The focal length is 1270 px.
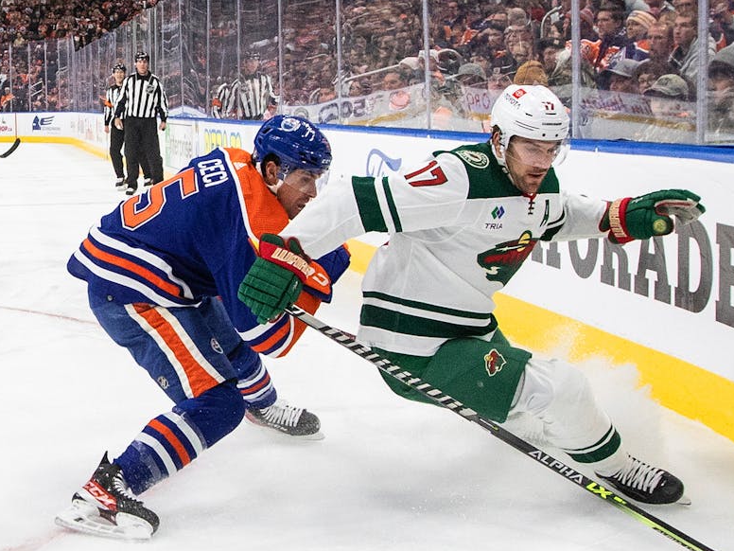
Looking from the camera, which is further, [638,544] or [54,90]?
[54,90]

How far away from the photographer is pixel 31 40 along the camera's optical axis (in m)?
28.1

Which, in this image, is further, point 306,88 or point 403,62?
point 306,88

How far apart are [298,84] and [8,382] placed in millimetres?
4486

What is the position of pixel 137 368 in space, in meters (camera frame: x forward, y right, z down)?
(4.39, -0.78, 0.32)

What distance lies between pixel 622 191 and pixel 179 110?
9.25 metres

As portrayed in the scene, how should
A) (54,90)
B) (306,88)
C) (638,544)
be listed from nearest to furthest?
1. (638,544)
2. (306,88)
3. (54,90)

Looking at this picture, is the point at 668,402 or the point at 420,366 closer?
the point at 420,366

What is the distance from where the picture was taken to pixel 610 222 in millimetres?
2959

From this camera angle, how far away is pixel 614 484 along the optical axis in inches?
112

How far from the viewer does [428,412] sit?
3721mm

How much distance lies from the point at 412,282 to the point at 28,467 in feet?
3.79

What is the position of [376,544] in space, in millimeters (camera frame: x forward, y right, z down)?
(2635, 21, 562)

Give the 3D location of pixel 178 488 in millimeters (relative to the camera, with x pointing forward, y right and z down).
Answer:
(3027, -447, 506)

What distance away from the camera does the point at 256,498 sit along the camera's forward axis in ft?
9.72

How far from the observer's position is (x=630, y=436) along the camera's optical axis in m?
3.14

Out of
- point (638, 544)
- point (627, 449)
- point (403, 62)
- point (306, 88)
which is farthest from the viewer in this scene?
point (306, 88)

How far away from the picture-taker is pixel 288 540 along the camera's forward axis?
2676 mm

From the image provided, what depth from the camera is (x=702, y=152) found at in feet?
11.6

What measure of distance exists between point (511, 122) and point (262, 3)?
22.5ft

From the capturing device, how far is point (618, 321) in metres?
3.96

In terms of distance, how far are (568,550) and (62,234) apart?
6.47 metres

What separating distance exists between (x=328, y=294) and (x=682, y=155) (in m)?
1.41
